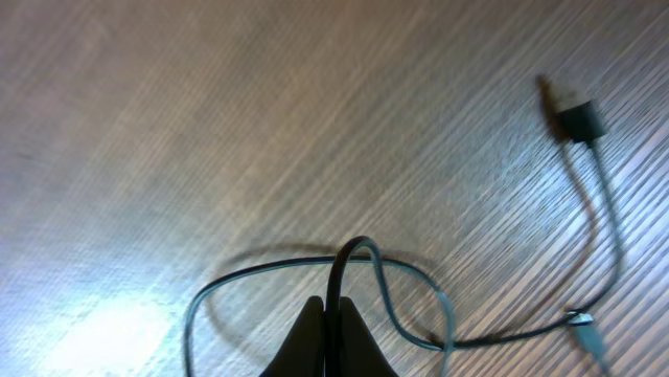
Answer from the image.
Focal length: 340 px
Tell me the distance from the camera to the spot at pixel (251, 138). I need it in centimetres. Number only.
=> 15.3
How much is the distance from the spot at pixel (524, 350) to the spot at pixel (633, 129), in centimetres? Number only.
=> 12.0
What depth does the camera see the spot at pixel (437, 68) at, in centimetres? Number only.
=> 15.1
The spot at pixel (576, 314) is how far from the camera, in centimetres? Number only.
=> 17.1
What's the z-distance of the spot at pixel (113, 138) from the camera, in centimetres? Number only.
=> 15.1
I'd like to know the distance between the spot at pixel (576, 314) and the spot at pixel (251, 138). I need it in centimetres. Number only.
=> 18.4
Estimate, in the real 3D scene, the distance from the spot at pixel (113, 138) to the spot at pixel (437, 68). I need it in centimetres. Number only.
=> 14.8
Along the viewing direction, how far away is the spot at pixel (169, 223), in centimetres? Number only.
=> 15.8
